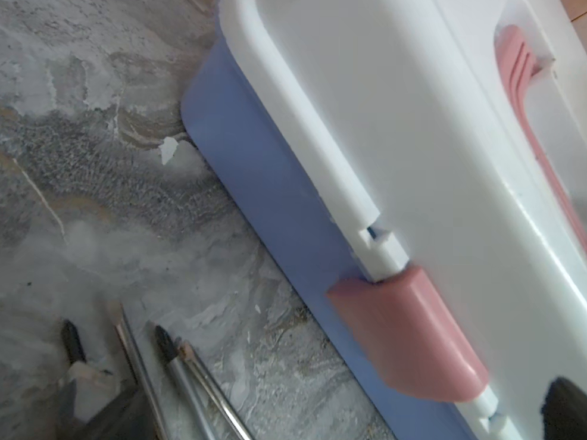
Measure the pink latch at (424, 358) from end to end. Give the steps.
True size ≈ 4.9 cm
Edge pixels: (376, 284), (453, 402)
Apparent size = √((453 - 376)² + (402 - 284)²) = 141 px
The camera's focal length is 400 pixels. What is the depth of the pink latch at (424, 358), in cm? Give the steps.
Depth = focal length · true size / apparent size = 400 · 4.9 / 141 = 13.9 cm
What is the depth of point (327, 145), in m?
0.129
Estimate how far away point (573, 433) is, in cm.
8.2
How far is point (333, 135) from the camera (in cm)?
13.0
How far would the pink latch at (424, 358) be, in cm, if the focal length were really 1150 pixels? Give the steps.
Depth = focal length · true size / apparent size = 1150 · 4.9 / 141 = 40.0 cm
